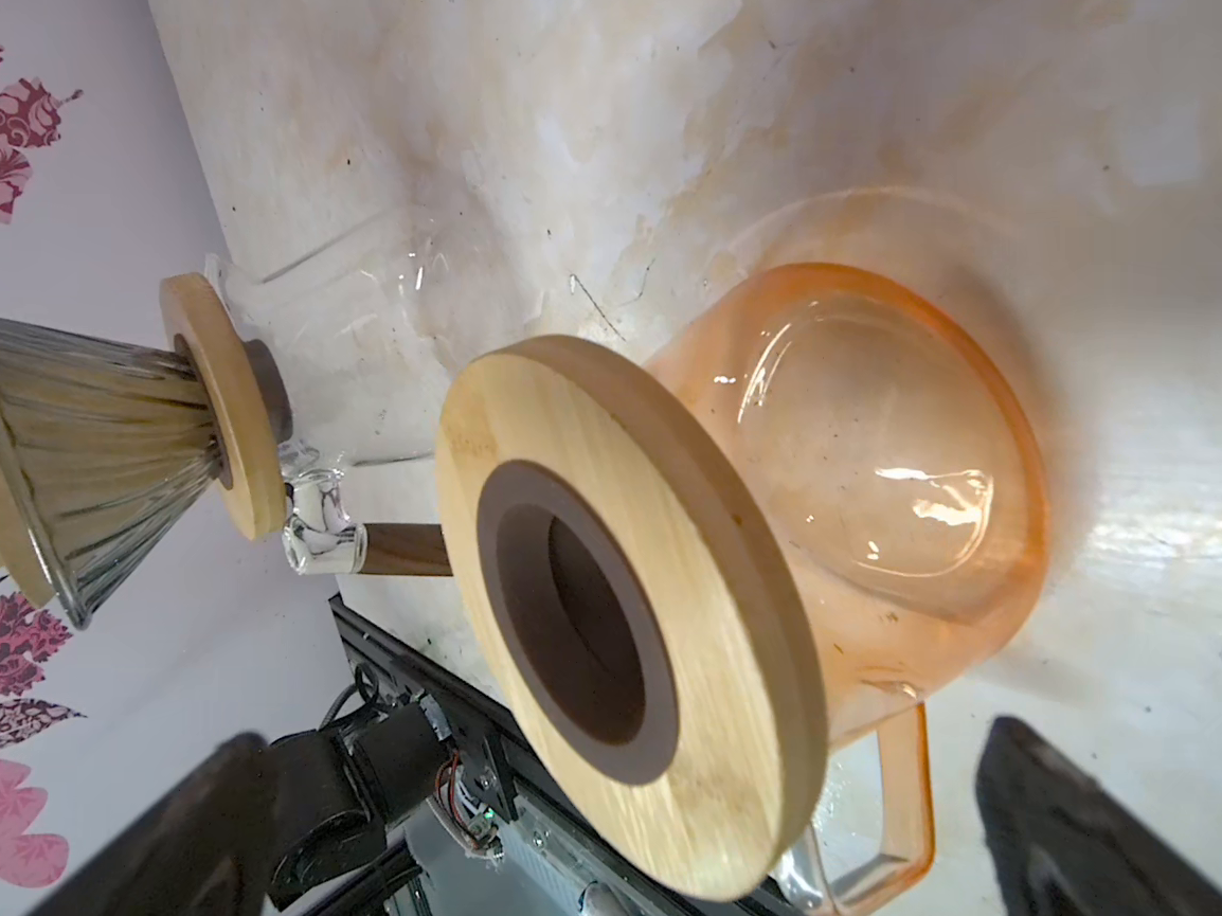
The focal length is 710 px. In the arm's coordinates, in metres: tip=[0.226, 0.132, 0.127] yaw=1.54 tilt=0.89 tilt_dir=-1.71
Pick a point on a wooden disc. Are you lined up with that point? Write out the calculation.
Wooden disc: pixel (551, 403)
Going straight down, the gripper lands at: (716, 687)
Offset right in the picture ≈ -0.039 m
Offset up in the picture ≈ 0.030 m
Picture right, in the arm's axes = (cos(yaw), sin(yaw)) = (cos(1.54), sin(1.54)) = (0.031, 1.000)
Picture up, in the arm's axes = (-sin(yaw), cos(yaw)) = (-1.000, 0.031)
Move = offset right * picture right + offset up * picture up = -0.039 * (0.031, 1.000) + 0.030 * (-1.000, 0.031) = (-0.031, -0.038) m
New position = tip + move = (0.226, 0.132) + (-0.031, -0.038) = (0.195, 0.094) m
Distance to move = sqrt((-0.031)^2 + (-0.038)^2) = 0.049 m
Lined up (within 0.02 m)? 0.049 >= 0.02, so no
